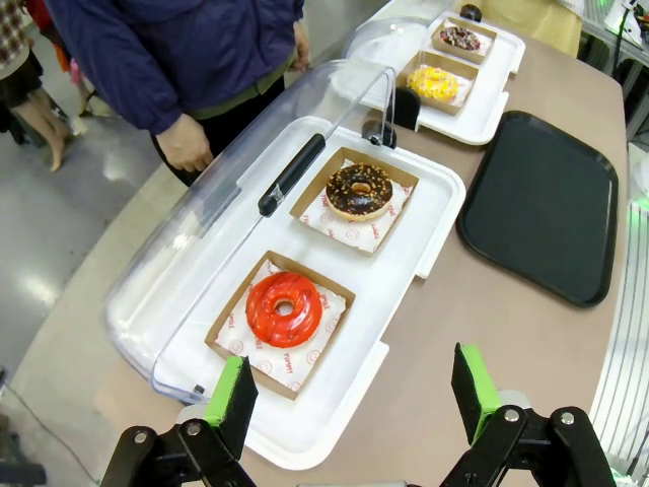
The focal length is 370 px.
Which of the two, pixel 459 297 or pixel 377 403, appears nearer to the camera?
pixel 377 403

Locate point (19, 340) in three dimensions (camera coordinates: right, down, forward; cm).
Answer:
(-159.9, 47.9, 140.5)

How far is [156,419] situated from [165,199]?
151.3 cm

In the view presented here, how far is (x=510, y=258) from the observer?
1.549 ft

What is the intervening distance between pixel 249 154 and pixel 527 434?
0.322m

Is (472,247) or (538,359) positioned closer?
(538,359)

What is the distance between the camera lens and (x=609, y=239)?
0.473 m

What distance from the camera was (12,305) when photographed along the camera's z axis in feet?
4.941

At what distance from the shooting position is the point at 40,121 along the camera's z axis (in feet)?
5.547

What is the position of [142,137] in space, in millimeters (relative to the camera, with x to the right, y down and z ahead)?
(-1080, -662, 1929)

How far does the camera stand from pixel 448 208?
1.631 feet

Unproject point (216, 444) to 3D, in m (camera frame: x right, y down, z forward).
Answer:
(-0.028, 0.051, 0.083)

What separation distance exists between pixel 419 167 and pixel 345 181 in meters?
0.118

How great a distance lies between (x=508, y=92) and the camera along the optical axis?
640mm

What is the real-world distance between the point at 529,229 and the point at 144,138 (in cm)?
207.4

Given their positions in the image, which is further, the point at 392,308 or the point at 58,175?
the point at 58,175

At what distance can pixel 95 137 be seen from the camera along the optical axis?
2.004m

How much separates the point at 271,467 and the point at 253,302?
197 millimetres

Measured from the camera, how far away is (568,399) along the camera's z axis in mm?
372

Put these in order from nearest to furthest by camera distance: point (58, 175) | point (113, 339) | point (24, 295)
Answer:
point (113, 339)
point (24, 295)
point (58, 175)

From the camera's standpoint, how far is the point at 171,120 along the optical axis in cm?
60.1

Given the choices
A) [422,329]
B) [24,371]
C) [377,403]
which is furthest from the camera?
[24,371]

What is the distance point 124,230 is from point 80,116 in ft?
4.072
